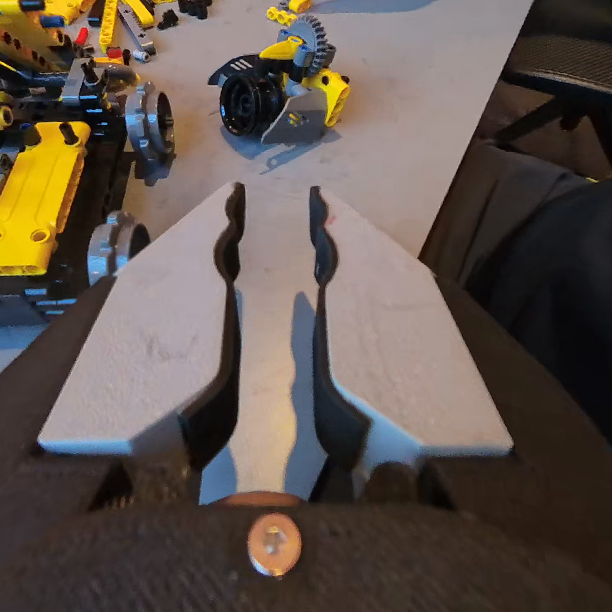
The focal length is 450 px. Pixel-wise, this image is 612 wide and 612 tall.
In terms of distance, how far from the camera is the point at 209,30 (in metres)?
0.27

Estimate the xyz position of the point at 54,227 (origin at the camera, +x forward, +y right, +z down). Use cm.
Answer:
(15.5, -9.2, -2.9)

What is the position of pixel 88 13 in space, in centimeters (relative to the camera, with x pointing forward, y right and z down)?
(27.7, -15.4, -20.6)

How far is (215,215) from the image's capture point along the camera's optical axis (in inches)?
4.39

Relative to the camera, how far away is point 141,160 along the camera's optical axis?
21.9cm

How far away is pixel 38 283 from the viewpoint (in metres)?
0.15

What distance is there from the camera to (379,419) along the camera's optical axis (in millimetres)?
71

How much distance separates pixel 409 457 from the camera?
0.226 ft

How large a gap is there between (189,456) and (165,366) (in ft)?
0.05

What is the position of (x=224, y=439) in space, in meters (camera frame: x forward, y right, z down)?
(0.081, -0.014, 0.022)

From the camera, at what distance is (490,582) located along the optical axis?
0.05m

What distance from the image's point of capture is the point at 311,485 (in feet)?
0.53

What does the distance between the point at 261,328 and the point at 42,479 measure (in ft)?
0.41

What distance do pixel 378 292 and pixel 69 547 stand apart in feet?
0.21

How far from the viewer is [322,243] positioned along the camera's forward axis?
0.10 m
